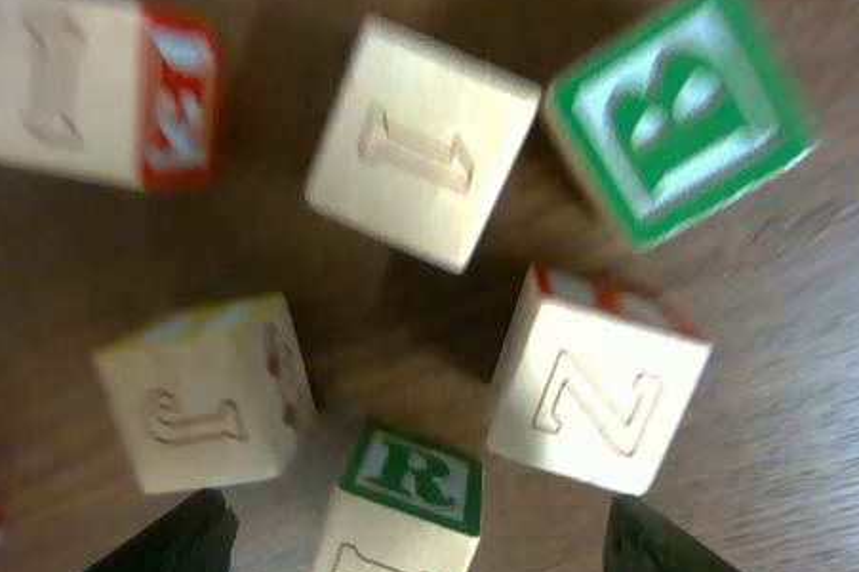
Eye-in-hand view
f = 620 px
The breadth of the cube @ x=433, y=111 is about 30 mm.
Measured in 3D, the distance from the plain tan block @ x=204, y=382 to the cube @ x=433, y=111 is 64 mm.
